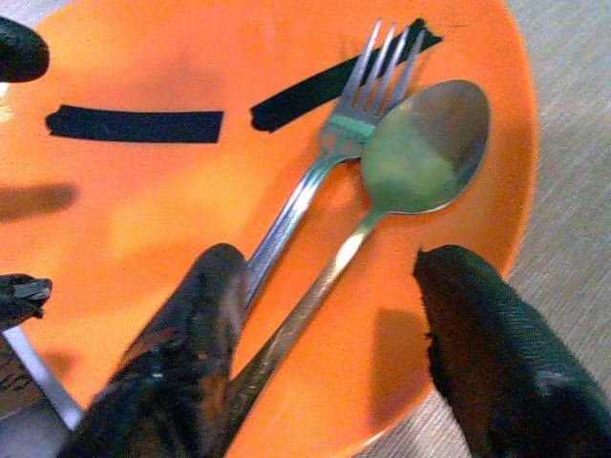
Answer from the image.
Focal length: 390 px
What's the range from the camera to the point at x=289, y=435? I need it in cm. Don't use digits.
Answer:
Ten centimetres
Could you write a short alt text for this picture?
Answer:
Dark gripper fingers reach over a bright orange surface with metal cutlery and black strips on it.
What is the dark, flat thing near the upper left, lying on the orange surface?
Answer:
A black strip, like tape
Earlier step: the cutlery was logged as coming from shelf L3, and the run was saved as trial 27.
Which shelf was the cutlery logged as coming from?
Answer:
It was logged as coming from shelf L3.
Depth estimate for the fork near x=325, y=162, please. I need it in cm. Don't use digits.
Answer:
Fourteen centimetres
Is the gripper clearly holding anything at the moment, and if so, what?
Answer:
Nothing that's clearly in its grip
